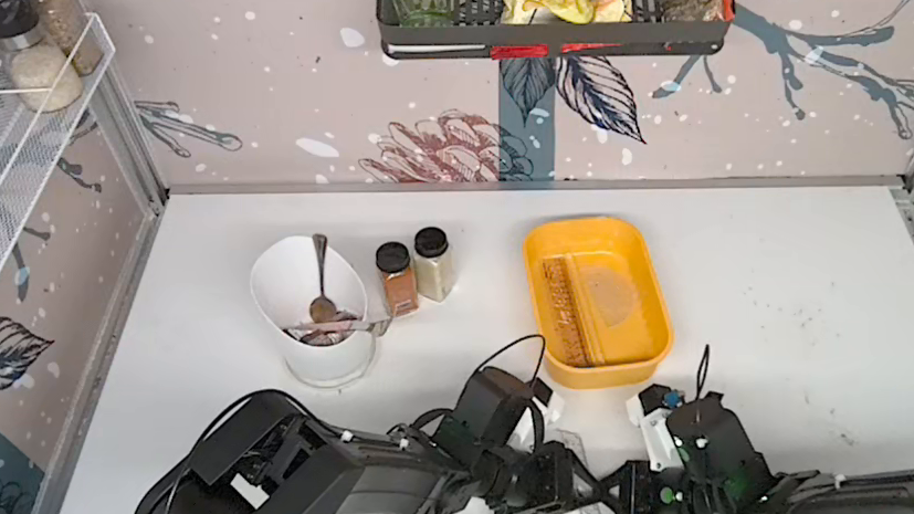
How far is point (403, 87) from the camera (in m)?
1.156
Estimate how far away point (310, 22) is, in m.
1.075
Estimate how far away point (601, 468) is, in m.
0.939
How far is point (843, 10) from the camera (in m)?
1.092
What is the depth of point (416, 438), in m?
0.727
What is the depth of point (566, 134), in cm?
122.2
